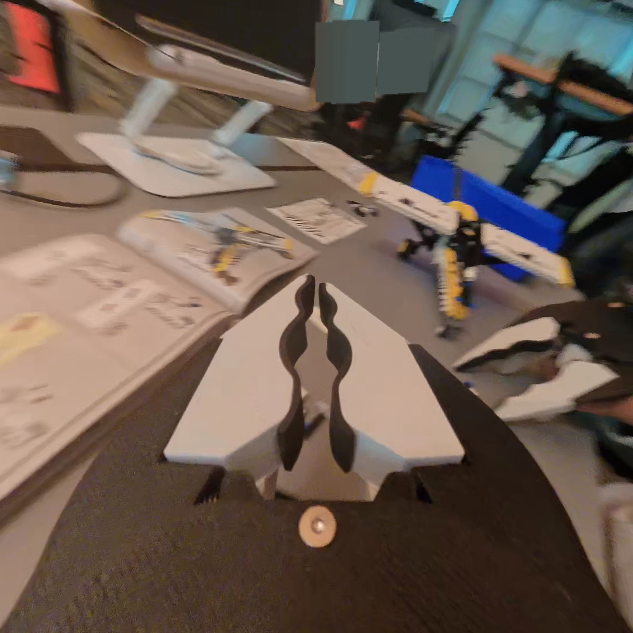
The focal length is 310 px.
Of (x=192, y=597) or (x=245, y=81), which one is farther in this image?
(x=245, y=81)

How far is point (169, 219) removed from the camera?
0.956ft

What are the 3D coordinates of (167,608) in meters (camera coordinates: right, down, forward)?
(-0.020, 0.039, 0.043)

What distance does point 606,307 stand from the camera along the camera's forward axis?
27.7 centimetres

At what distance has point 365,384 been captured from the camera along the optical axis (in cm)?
8.1

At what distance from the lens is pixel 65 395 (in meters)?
0.16

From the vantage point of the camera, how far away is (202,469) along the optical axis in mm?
63

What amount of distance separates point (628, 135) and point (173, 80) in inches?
74.54

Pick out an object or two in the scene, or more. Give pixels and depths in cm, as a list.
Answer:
- open instruction booklet (112, 304): 20.7 cm
- white stand (176, 160): 43.4 cm
- blue box (494, 199): 53.9 cm

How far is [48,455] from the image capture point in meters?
0.14

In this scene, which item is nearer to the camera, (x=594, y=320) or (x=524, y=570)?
(x=524, y=570)

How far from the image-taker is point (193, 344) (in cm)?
21.7

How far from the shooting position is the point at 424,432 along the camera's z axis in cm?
6.9

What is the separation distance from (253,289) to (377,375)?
196 millimetres

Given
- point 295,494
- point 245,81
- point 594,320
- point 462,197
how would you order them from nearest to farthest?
point 295,494 → point 594,320 → point 245,81 → point 462,197

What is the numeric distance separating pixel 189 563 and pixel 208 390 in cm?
3.9

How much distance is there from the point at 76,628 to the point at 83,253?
246mm

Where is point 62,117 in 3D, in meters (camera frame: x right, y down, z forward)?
(-0.347, -0.273, 0.432)
